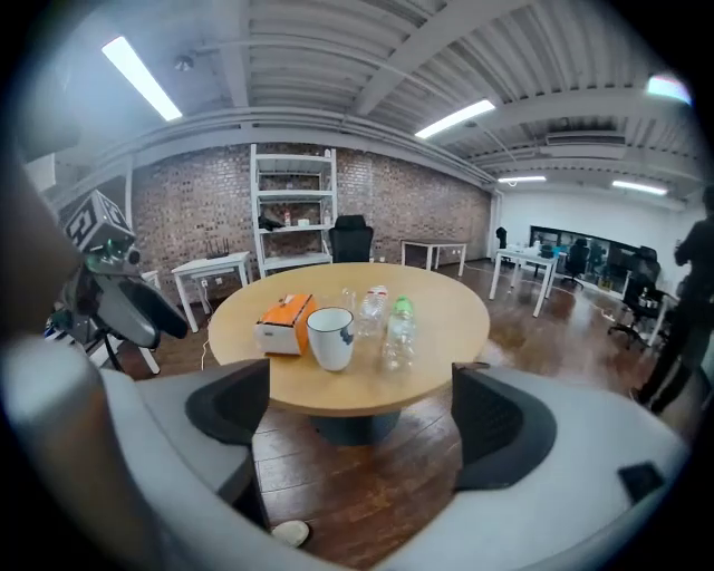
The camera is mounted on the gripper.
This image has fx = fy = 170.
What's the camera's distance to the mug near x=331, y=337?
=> Its depth is about 23.9 cm.
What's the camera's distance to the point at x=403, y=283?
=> Its depth is about 71.0 cm.
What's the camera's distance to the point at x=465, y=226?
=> Its depth is about 421.3 cm.
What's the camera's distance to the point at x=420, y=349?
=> Its depth is about 31.8 cm.
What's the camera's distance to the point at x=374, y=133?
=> Its depth is about 217.8 cm.
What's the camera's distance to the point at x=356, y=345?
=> Its depth is about 34.3 cm.
